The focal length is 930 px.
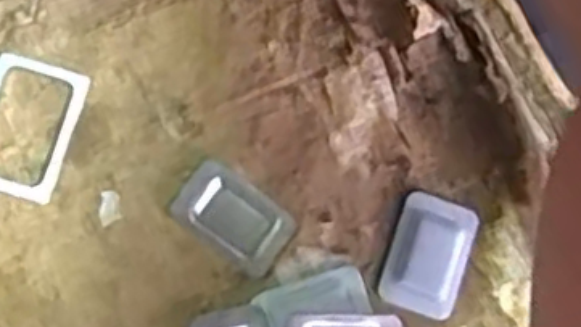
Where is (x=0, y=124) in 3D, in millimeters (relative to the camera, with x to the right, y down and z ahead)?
(-104, -14, 328)

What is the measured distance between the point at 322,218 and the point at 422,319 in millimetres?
49

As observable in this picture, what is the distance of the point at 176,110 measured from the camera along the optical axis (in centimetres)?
33.2

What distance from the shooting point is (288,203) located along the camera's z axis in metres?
0.332

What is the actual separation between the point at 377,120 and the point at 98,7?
0.362ft

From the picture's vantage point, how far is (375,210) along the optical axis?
0.336 metres

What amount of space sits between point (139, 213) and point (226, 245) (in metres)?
0.033

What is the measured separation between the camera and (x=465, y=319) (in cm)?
33.4

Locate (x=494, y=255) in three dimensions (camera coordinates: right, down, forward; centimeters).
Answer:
(7.1, 3.2, 33.6)

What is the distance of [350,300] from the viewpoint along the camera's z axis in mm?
325

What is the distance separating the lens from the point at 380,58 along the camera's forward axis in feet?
1.112

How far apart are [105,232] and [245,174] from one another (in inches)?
2.11

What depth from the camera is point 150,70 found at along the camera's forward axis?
335mm

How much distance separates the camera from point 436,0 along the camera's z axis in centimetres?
33.2

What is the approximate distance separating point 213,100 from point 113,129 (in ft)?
0.123

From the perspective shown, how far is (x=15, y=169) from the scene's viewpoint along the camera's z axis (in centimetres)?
32.5

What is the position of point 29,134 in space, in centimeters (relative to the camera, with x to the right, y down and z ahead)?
(-9.4, -1.0, 32.9)

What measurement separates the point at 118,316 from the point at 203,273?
0.108 ft
